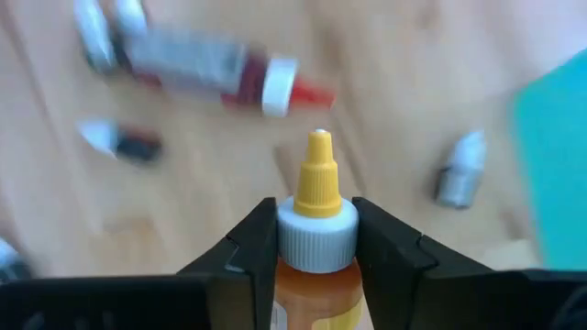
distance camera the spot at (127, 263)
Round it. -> 20 cm.
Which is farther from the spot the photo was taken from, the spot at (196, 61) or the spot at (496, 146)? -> The spot at (496, 146).
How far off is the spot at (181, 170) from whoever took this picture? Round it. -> 20 cm.
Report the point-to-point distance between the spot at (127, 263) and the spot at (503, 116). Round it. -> 27 cm.
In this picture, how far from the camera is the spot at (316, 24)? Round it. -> 20 cm.
